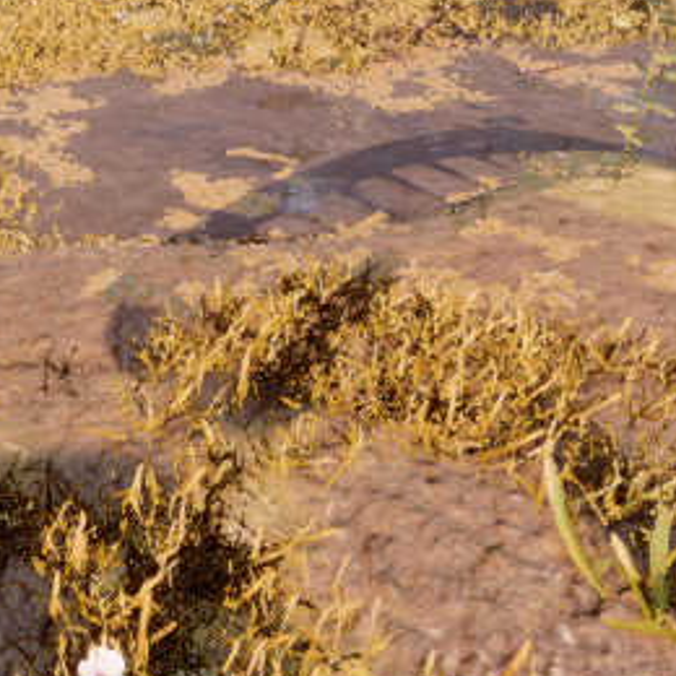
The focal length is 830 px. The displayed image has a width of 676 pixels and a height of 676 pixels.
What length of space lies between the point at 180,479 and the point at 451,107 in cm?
1133

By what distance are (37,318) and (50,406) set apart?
1.28 metres

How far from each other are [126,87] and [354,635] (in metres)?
12.2

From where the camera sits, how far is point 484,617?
5.06 m

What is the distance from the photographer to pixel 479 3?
21.0m

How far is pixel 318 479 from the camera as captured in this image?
19.0 ft

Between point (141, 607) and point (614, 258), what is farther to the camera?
point (614, 258)

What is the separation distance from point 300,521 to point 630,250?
5.60 metres

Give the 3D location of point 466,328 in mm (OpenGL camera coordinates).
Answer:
(1049, 110, -7588)

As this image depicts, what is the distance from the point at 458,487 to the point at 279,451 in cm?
122

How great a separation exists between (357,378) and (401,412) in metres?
0.41

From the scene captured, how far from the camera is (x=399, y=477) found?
19.5ft

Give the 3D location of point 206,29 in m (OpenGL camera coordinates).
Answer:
(-2.79, 6.49, -16.80)

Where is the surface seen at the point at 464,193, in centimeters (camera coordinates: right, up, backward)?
(161, 199, -1164)

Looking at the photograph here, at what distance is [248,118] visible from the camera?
13608 mm

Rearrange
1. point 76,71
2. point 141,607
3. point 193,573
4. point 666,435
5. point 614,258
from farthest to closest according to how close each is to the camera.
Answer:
1. point 76,71
2. point 614,258
3. point 666,435
4. point 193,573
5. point 141,607

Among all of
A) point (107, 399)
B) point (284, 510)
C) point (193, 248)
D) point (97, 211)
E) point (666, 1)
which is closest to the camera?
point (284, 510)

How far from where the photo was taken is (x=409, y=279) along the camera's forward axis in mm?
8355

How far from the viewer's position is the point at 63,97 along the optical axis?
1371cm

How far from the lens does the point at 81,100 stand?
1369cm

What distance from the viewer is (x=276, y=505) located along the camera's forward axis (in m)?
5.54

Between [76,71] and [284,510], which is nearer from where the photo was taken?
[284,510]

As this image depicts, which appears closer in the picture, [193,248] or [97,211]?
[193,248]
